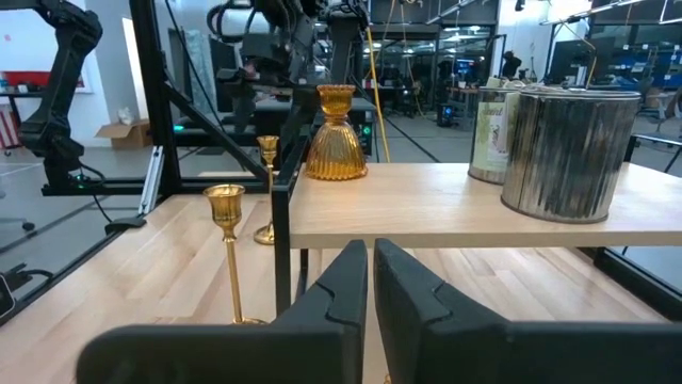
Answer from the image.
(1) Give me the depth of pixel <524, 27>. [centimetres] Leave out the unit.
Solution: 358.2
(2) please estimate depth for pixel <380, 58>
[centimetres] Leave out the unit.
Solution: 403.6
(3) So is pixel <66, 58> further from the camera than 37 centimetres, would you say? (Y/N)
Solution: Y.
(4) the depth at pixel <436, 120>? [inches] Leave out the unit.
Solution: 161.0
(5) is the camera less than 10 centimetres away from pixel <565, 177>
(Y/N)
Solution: N.
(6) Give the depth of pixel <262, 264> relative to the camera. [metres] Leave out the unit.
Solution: 0.477
